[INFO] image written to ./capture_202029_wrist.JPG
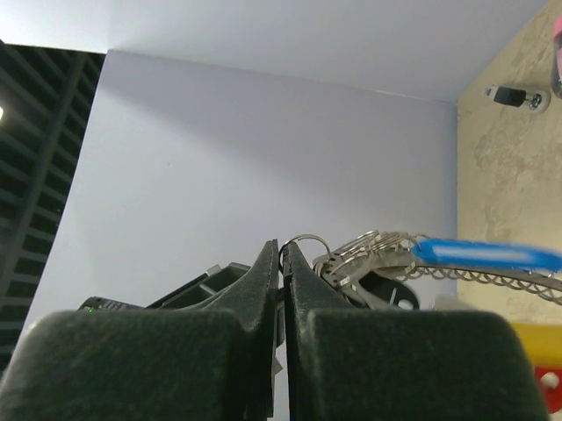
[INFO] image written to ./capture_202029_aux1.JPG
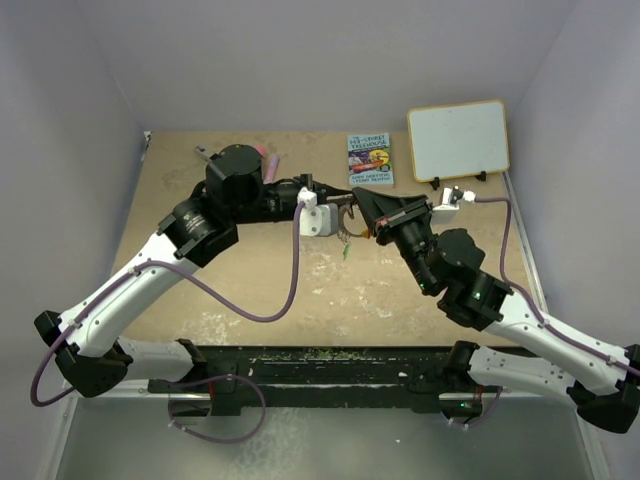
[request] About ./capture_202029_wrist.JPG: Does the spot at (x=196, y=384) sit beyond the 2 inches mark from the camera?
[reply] No
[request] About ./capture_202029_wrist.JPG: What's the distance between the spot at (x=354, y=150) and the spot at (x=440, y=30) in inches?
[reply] 12.3
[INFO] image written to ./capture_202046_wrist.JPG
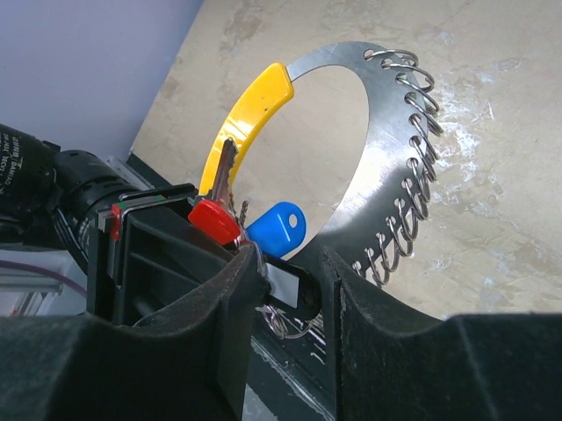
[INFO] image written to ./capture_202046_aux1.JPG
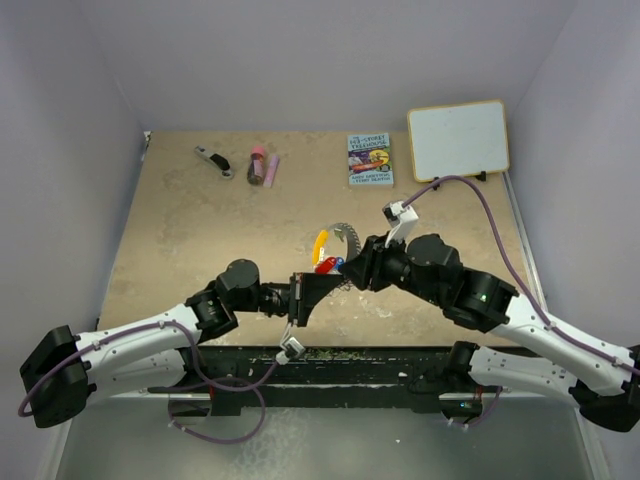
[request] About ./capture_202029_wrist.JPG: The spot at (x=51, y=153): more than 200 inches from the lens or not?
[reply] No
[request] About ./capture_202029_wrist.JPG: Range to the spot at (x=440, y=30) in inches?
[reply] 27.4
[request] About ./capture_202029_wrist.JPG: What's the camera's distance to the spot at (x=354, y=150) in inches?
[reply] 34.2
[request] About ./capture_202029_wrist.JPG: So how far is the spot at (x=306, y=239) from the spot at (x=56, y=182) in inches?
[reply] 91.5
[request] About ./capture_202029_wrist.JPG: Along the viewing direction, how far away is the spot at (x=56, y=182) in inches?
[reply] 94.5
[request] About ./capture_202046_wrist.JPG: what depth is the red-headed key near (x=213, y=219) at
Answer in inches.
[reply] 6.5
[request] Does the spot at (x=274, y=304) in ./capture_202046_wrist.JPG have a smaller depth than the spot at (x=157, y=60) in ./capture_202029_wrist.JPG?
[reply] Yes
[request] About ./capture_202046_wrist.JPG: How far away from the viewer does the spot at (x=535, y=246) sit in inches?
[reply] 12.3
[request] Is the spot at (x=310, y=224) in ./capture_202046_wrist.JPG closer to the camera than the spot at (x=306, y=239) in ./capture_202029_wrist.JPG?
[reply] Yes
